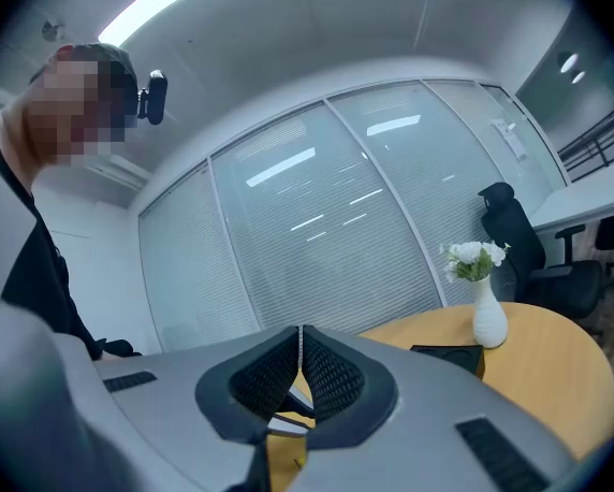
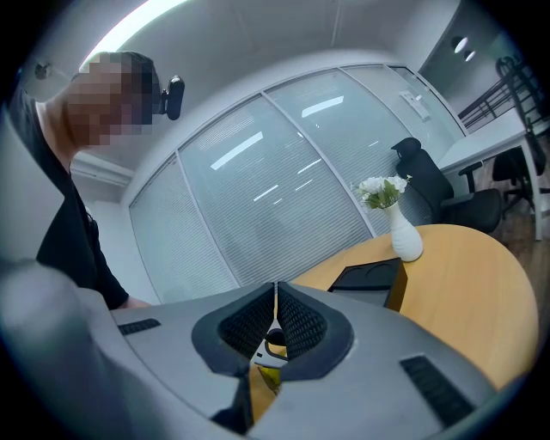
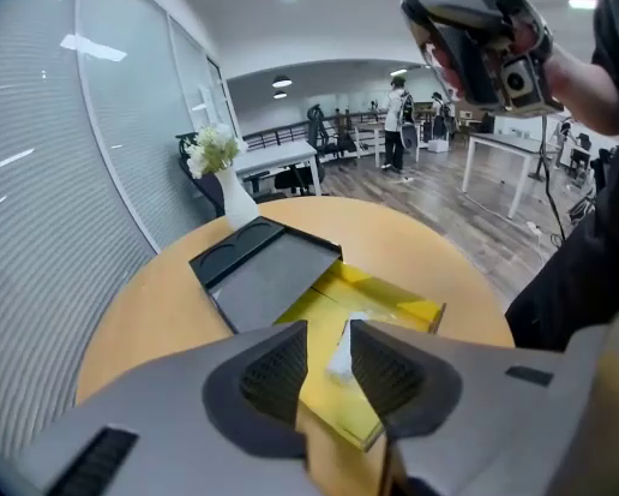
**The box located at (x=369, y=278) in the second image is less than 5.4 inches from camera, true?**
no

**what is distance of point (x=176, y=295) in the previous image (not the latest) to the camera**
Estimated at 40.3 inches.

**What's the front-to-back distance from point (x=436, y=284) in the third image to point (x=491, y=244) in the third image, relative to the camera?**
Point (x=491, y=244) in the third image is 33.2 inches farther back.

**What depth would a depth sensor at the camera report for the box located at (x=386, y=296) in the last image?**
It's 10.7 inches away.

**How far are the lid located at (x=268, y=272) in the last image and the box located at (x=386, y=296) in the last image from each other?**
approx 8.0 inches

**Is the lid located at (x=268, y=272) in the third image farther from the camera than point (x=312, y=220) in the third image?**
no

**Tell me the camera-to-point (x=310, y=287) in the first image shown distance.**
36.6 inches.

